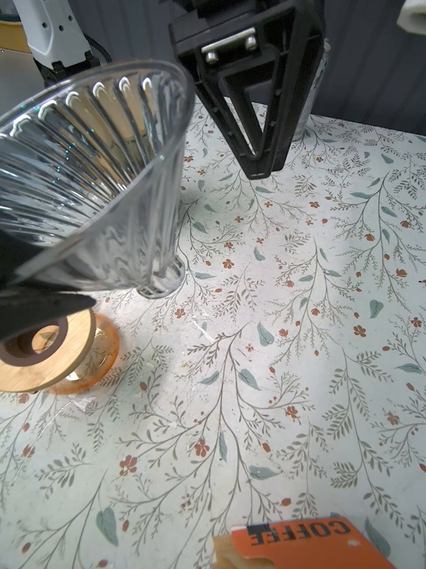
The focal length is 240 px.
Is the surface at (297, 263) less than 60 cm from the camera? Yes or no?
yes
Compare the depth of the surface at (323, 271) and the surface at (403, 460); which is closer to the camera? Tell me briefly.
Looks like the surface at (403, 460).
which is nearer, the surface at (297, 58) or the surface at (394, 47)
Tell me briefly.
It looks like the surface at (297, 58) is nearer.
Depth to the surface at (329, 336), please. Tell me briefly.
Estimated at 32.6 cm.
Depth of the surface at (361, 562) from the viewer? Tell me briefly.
Looks like 18.0 cm.
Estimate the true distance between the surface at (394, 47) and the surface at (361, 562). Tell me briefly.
76.0 cm or so.
